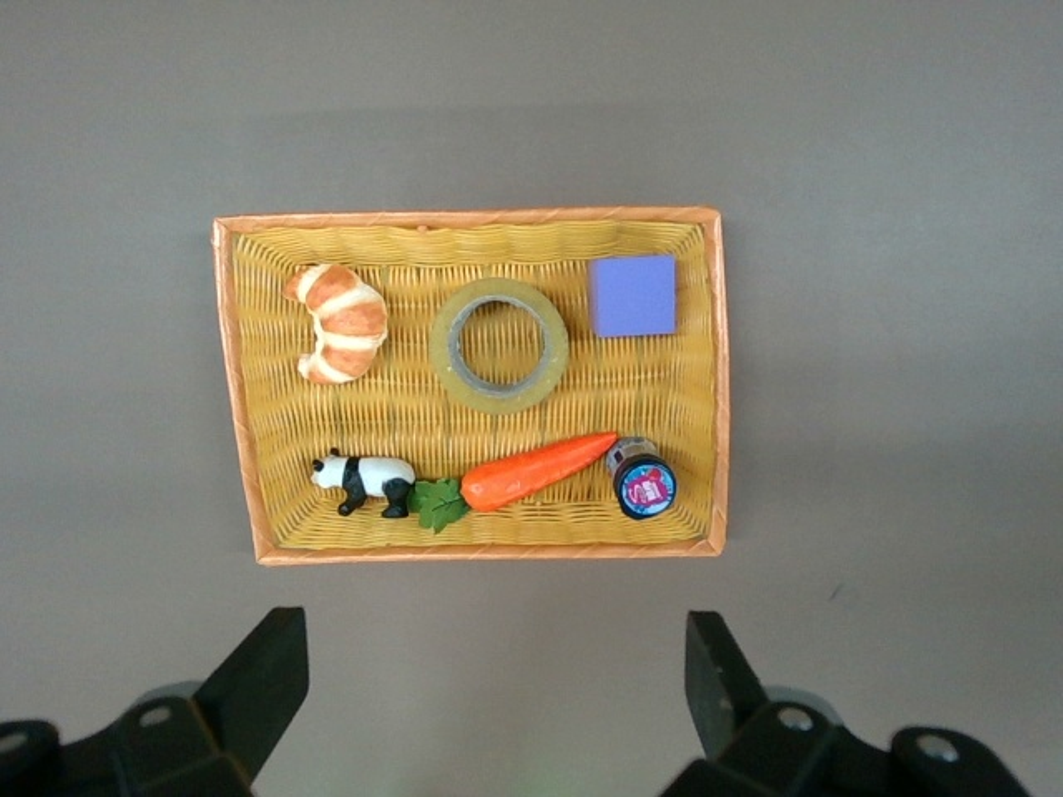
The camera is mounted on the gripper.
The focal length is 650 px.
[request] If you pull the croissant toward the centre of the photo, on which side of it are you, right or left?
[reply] Right
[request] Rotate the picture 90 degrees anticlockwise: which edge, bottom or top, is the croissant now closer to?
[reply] Bottom
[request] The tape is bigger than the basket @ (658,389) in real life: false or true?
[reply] False
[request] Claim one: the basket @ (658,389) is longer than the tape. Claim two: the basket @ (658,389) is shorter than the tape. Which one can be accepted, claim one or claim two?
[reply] Claim one
